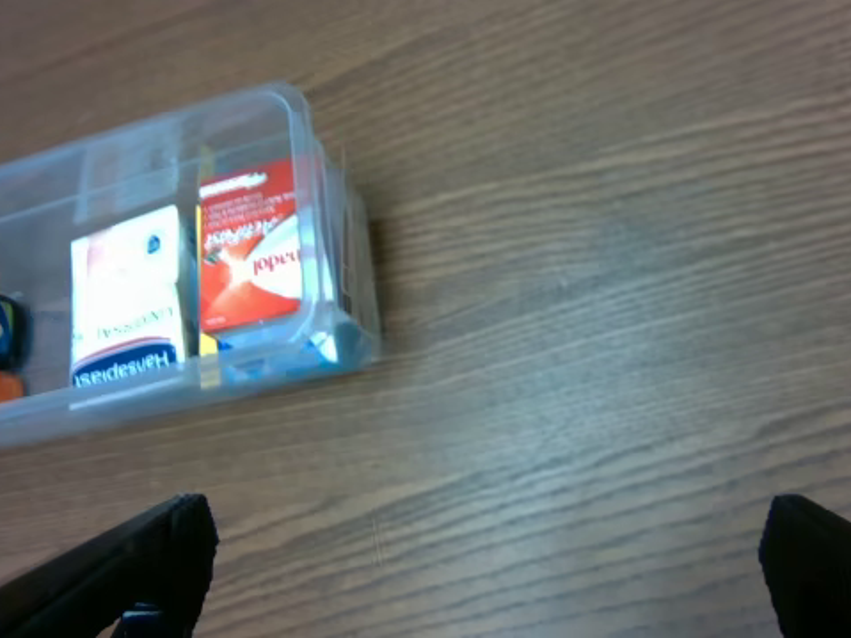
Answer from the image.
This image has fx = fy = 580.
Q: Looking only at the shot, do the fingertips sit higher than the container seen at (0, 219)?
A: no
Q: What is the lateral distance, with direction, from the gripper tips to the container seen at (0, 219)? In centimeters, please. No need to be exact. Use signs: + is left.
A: 28
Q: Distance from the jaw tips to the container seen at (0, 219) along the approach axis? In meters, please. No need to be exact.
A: 0.25
